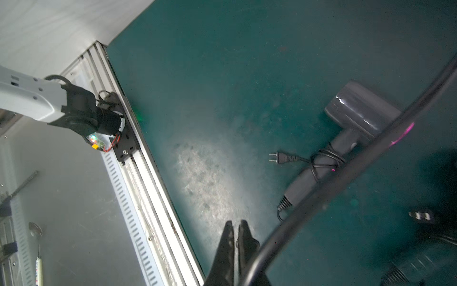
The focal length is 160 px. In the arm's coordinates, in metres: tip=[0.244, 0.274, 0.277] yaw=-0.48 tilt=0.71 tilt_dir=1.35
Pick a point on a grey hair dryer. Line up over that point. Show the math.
Grey hair dryer: pixel (357, 109)
Going straight down, the gripper lands at: (261, 192)
Error right in the picture: about 0.170 m
Error up in the picture: about 0.136 m
Picture right, in the arm's axes = (cos(yaw), sin(yaw)) = (cos(-0.48), sin(-0.48)) = (0.887, -0.462)
Picture up, in the arm's axes = (-sin(yaw), cos(yaw)) = (0.462, 0.887)
Move = error right * picture right + error up * picture up = 0.170 * (0.887, -0.462) + 0.136 * (0.462, 0.887) = (0.214, 0.042) m
New position = tip + move = (0.244, 0.274) + (0.214, 0.042) = (0.458, 0.316) m
Length of the move = sqrt(0.214^2 + 0.042^2) = 0.218 m
Lined up before moving (within 0.02 m)? 0.218 >= 0.02, so no
